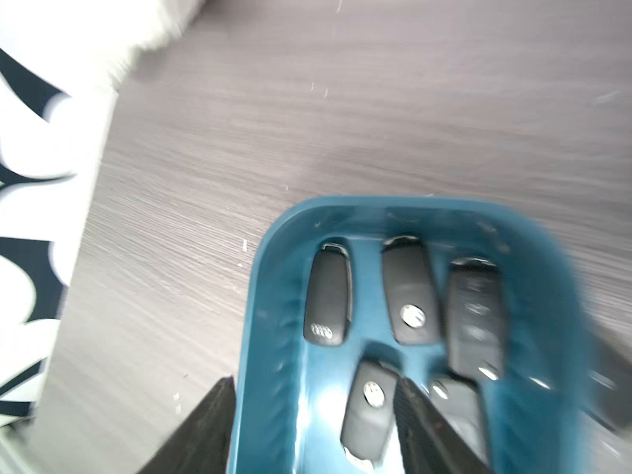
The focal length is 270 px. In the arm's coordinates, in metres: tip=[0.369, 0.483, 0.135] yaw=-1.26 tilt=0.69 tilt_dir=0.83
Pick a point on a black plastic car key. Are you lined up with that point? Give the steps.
Black plastic car key: pixel (369, 415)
Where the gripper would land if it went straight down: (382, 330)
Offset right in the image ≈ -0.008 m
Offset up in the image ≈ -0.050 m
Image right, in the arm's axes = (cos(yaw), sin(yaw)) = (cos(-1.26), sin(-1.26)) = (0.306, -0.952)
Image up, in the arm's axes = (-sin(yaw), cos(yaw)) = (0.952, 0.306)
Move = offset right × image right + offset up × image up = -0.008 × (0.306, -0.952) + (-0.050) × (0.952, 0.306) = (-0.050, -0.008) m
New position = tip + move = (0.369, 0.483) + (-0.050, -0.008) = (0.319, 0.475) m
Length of the move = √((-0.050)² + (-0.008)²) = 0.051 m
Lined up (within 0.02 m)? 0.051 ≥ 0.02, so no
